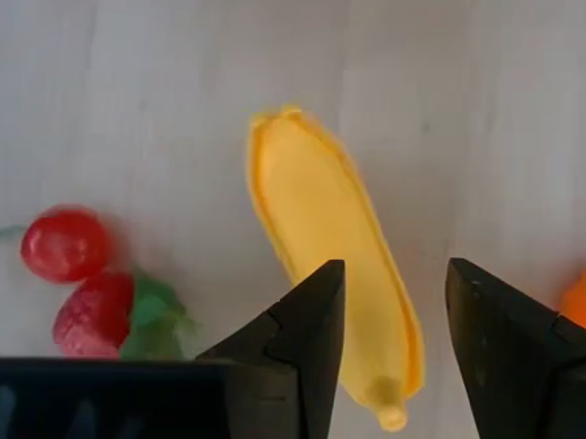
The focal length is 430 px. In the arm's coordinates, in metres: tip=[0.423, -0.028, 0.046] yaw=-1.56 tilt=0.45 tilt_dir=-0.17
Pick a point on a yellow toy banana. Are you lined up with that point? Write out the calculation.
Yellow toy banana: at (314, 212)
Going straight down, the gripper lands at: (379, 277)
Gap right in the image ≈ -0.019 m
Gap up in the image ≈ 0.018 m
Image right, in the arm's axes = (cos(yaw), sin(yaw)) = (cos(-1.56), sin(-1.56)) = (0.011, -1.000)
Image up, in the arm's axes = (-sin(yaw), cos(yaw)) = (1.000, 0.011)
Move = gap right × image right + gap up × image up = -0.019 × (0.011, -1.000) + 0.018 × (1.000, 0.011) = (0.018, 0.019) m
New position = tip + move = (0.423, -0.028) + (0.018, 0.019) = (0.441, -0.009) m
Length of the move = √(0.018² + 0.019²) = 0.026 m
Lined up (within 0.02 m)? 0.026 ≥ 0.02, so no
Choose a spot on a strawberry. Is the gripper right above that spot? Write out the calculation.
Strawberry: at (93, 318)
Going straight down, the gripper lands at: (379, 277)
Gap right in the image ≈ -0.082 m
Gap up in the image ≈ -0.011 m
Image right, in the arm's axes = (cos(yaw), sin(yaw)) = (cos(-1.56), sin(-1.56)) = (0.011, -1.000)
Image up, in the arm's axes = (-sin(yaw), cos(yaw)) = (1.000, 0.011)
Move = gap right × image right + gap up × image up = -0.082 × (0.011, -1.000) + (-0.011) × (1.000, 0.011) = (-0.012, 0.082) m
New position = tip + move = (0.423, -0.028) + (-0.012, 0.082) = (0.411, 0.054) m
Length of the move = √((-0.012)² + 0.082²) = 0.083 m
Lined up (within 0.02 m)? 0.083 ≥ 0.02, so no
